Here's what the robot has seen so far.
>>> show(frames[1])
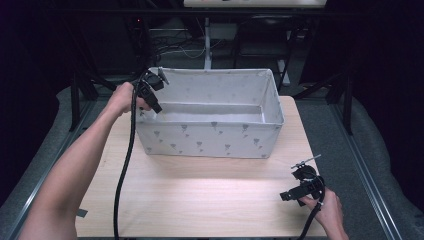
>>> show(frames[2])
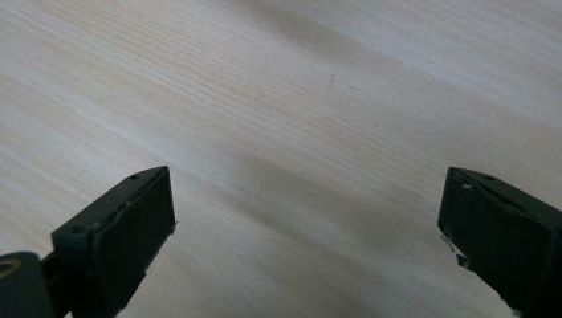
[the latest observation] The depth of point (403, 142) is 11.3 cm.
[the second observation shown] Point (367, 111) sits 11.5 cm from the camera.
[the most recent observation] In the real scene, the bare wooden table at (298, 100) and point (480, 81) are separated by 7.0 cm, point to point.
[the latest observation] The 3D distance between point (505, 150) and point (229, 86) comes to 11.1 cm.
